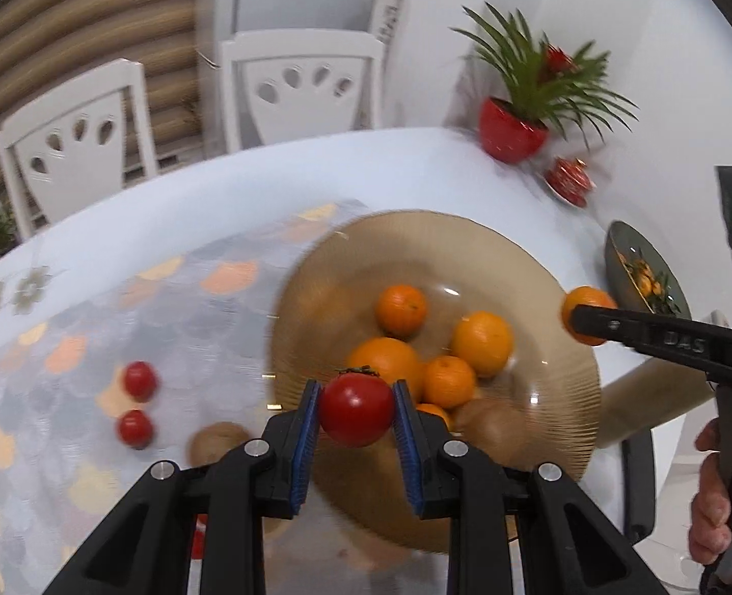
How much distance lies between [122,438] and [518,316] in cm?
36.2

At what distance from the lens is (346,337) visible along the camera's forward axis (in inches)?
10.40

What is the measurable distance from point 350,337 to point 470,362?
10.3cm

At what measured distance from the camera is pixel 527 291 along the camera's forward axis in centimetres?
27.7

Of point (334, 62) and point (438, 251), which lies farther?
point (334, 62)

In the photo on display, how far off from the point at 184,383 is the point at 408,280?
22.2cm

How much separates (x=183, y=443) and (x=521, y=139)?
68.5 centimetres

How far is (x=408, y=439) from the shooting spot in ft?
0.275

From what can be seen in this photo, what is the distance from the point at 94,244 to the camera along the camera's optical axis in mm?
282

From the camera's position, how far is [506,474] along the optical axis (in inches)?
2.70

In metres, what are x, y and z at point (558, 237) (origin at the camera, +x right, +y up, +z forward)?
(0.332, 0.107, 0.463)

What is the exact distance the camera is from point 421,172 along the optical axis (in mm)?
470

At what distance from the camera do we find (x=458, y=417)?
0.216 meters

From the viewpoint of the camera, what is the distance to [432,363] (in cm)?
23.6

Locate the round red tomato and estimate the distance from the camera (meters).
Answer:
[355, 409], 0.104 meters

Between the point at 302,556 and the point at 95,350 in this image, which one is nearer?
the point at 302,556

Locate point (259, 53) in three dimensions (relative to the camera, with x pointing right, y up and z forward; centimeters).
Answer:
(-20.2, 48.2, 45.2)

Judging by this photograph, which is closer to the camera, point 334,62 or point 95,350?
point 95,350
